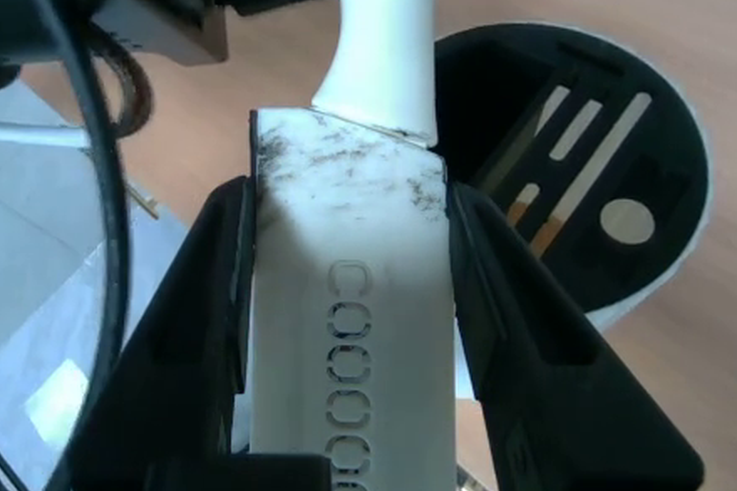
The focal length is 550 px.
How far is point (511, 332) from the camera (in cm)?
8.7
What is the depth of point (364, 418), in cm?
11.5
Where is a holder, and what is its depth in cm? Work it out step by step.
Location: (496, 71)
Edge pixels: (462, 32), (686, 256)
Size in pixels = sqrt((686 - 462)**2 + (256 - 32)**2) = 317 px
Real size ~ 13.4 cm
Distance from the camera = focal length * real size / size in pixels = 550 * 13.4 / 317 = 23.2 cm
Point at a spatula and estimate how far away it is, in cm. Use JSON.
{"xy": [381, 27], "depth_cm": 13.1}
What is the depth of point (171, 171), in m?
0.516
